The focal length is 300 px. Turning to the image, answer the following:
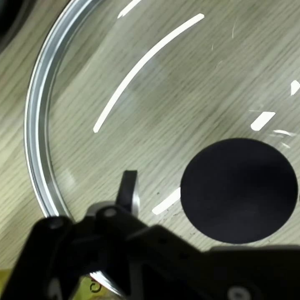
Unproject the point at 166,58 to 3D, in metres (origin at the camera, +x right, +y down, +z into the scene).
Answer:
(0.011, -0.061, 0.201)

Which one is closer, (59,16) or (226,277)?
(226,277)

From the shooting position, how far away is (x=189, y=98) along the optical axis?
0.677ft

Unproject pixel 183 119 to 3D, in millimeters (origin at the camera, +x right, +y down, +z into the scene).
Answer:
(23, -21, 211)

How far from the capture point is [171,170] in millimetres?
224

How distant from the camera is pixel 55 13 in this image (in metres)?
0.203

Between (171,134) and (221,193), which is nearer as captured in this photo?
(221,193)

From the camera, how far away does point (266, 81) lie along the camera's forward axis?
196 millimetres

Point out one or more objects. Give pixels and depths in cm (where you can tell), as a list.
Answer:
- black knob (238, 191): 14.9 cm
- glass lid (227, 91)

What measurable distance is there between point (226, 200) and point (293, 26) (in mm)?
118

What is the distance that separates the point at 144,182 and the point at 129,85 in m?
0.072

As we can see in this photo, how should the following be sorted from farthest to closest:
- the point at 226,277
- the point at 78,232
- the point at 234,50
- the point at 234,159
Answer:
the point at 234,50 > the point at 234,159 > the point at 78,232 > the point at 226,277

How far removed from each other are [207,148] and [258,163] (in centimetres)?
2.5

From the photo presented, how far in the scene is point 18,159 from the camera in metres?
0.238

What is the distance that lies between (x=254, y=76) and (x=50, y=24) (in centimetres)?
14.0

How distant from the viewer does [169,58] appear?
200 mm

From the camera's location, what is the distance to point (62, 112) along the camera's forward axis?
222mm

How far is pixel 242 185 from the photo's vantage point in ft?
0.485
